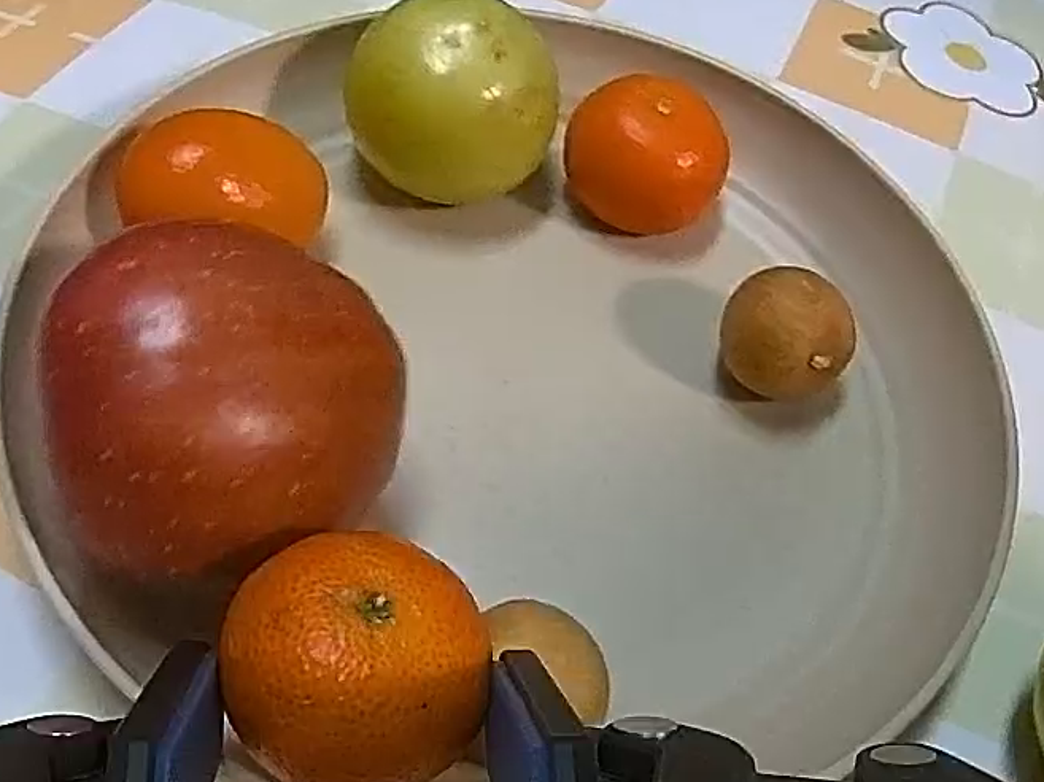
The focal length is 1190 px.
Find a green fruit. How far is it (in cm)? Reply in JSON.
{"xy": [453, 77], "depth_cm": 23.7}
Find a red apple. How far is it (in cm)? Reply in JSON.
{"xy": [224, 385], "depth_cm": 16.7}
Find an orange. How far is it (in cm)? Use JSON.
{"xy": [356, 657], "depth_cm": 14.2}
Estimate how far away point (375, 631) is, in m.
0.14
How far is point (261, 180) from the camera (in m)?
0.23
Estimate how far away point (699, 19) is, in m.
0.32
